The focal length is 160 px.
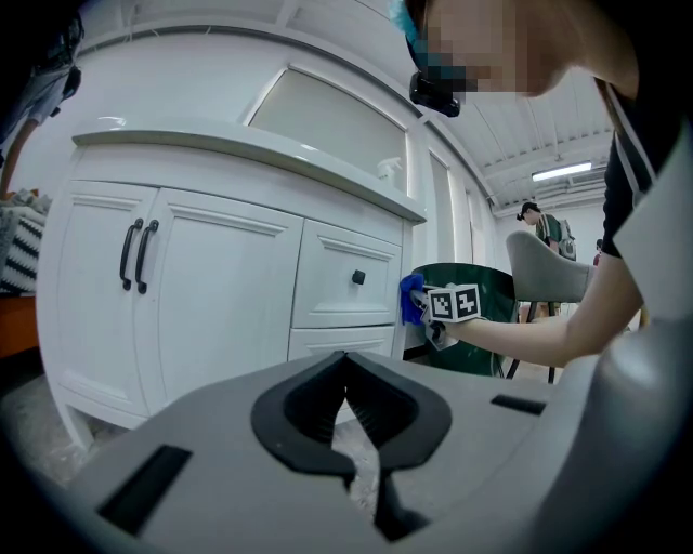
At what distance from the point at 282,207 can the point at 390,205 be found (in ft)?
0.911

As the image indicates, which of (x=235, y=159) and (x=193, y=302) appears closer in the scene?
(x=193, y=302)

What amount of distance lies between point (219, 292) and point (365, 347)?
0.343 metres

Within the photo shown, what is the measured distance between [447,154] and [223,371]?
3181mm

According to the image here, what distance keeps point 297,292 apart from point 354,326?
0.159m

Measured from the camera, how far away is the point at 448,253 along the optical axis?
6.357 ft

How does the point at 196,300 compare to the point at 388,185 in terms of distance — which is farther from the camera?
the point at 388,185

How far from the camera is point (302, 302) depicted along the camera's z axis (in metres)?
0.314

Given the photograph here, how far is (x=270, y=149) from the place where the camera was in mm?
243

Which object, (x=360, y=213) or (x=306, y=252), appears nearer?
(x=306, y=252)

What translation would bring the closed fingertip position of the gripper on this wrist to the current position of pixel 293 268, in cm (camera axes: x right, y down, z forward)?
(-10.7, -6.6, 19.7)

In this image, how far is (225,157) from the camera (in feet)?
0.764

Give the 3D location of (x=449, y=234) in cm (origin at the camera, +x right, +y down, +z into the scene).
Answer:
(143.1, -56.7, 198.3)

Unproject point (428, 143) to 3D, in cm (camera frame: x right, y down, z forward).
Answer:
(105.6, -168.9, 161.3)

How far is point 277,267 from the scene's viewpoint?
11.49 inches

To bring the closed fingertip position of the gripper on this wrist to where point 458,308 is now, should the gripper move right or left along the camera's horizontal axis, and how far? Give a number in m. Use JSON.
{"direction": "right", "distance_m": 0.206}

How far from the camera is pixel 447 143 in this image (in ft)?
6.065

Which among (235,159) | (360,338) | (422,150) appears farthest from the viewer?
(422,150)

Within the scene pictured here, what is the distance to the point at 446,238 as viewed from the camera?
6.298 ft

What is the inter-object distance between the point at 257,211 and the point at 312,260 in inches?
5.59

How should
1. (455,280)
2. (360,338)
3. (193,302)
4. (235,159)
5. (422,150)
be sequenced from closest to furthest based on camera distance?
(193,302)
(235,159)
(360,338)
(455,280)
(422,150)

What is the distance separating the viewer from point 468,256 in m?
2.226

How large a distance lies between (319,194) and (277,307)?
254 millimetres

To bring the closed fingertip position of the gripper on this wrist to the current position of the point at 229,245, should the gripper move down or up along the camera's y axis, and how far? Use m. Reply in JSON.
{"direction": "up", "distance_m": 0.107}

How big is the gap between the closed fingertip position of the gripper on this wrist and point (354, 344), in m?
0.287

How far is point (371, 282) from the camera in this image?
16.04 inches

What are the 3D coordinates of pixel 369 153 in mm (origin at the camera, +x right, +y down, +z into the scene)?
(224, -1125, 1286)
